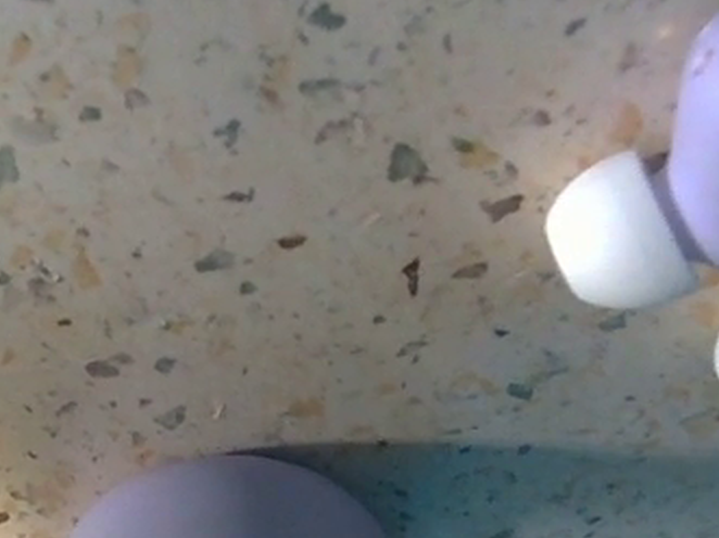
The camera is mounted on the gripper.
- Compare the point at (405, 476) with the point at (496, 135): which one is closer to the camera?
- the point at (496, 135)
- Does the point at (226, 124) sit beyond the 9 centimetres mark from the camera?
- nope
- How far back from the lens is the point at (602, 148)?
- 7.3 centimetres
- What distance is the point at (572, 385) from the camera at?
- 9.1 centimetres
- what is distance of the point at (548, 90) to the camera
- 6.9 centimetres
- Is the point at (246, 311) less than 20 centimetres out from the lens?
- yep
